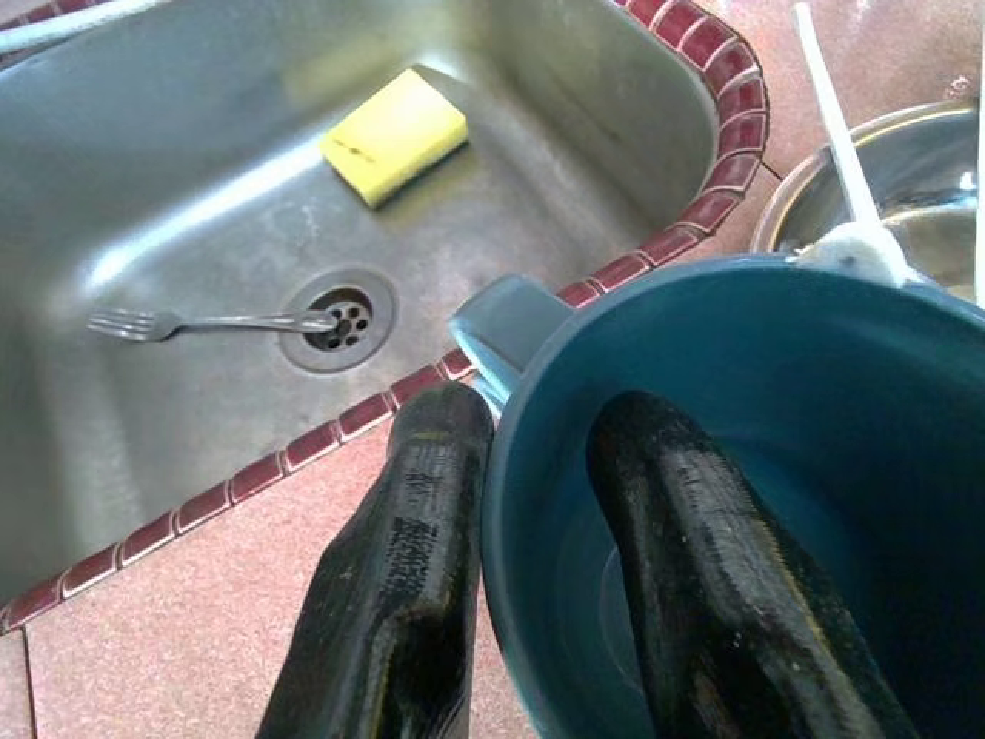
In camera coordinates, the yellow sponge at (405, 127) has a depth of forty-four centimetres.
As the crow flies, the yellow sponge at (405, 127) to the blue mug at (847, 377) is forty centimetres.
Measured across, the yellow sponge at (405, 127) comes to nine centimetres.
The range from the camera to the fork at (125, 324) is forty-three centimetres.
